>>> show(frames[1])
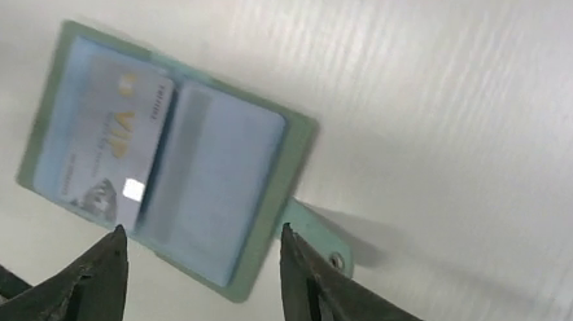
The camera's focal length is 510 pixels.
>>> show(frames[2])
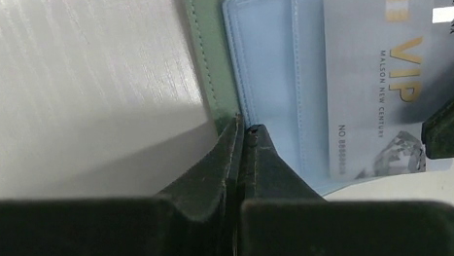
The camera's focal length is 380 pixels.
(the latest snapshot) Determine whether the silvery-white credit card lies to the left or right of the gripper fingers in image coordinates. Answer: right
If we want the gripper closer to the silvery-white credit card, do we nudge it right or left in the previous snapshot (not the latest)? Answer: left
